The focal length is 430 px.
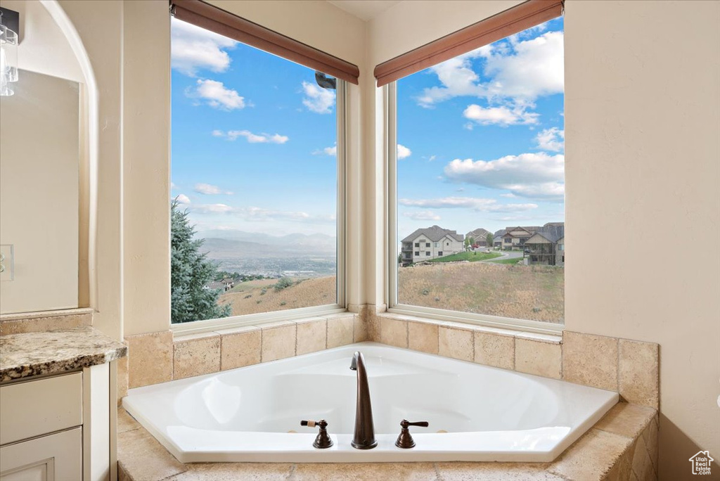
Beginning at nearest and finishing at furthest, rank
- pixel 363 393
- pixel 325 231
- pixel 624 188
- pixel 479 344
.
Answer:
pixel 363 393 → pixel 624 188 → pixel 479 344 → pixel 325 231

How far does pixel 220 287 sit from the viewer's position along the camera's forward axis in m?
2.24

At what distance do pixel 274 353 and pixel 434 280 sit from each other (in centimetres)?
101

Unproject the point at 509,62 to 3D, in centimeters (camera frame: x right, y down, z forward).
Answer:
(77, -92, 223)

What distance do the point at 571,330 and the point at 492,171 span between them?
90 cm

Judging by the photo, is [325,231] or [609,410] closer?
[609,410]

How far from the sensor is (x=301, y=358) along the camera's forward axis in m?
2.28

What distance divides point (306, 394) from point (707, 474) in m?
1.64

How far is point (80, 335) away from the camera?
1.41 meters

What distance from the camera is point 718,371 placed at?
1.54m

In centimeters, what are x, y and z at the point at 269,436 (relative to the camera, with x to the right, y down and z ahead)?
(-29, 63, 138)

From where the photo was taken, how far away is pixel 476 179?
93.6 inches

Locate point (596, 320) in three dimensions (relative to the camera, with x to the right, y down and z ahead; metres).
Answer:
(1.00, 0.34, 1.82)

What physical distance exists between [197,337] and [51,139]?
38.9 inches

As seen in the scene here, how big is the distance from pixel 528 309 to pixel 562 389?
0.45m

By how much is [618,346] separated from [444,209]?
3.73 feet

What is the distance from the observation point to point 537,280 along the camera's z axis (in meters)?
2.12

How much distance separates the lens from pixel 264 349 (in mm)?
2207

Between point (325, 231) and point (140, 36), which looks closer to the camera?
point (140, 36)

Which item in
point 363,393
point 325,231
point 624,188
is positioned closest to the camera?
point 363,393

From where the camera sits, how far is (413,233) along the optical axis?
8.85ft

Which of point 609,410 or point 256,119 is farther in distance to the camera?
point 256,119

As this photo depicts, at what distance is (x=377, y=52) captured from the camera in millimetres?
2740
